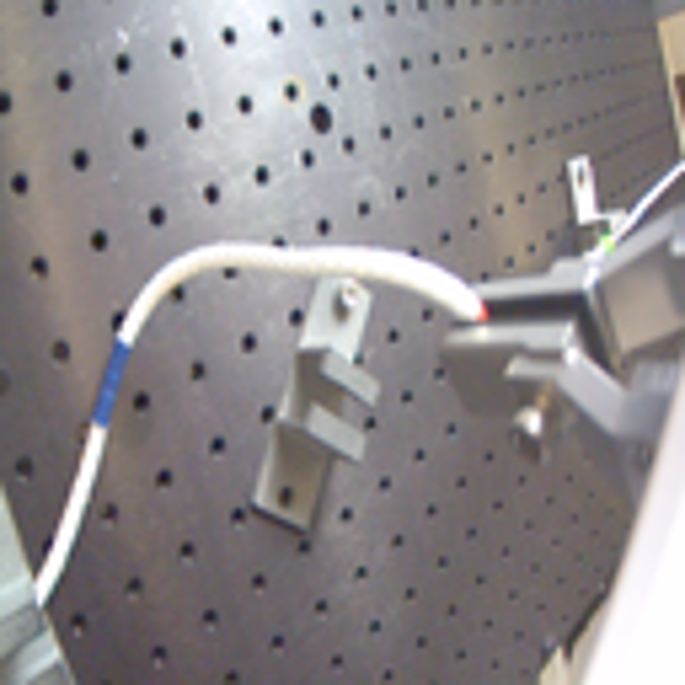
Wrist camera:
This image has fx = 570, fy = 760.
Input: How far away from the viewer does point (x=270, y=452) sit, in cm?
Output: Approximately 23.4cm.
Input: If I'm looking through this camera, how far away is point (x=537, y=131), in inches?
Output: Around 14.0in.
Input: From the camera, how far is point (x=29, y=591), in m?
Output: Roughly 0.171m from the viewpoint.
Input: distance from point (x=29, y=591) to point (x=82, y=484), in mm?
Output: Somewhere around 36mm.
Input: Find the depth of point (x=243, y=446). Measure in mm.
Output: Estimated at 230mm.
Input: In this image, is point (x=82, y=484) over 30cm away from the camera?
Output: no
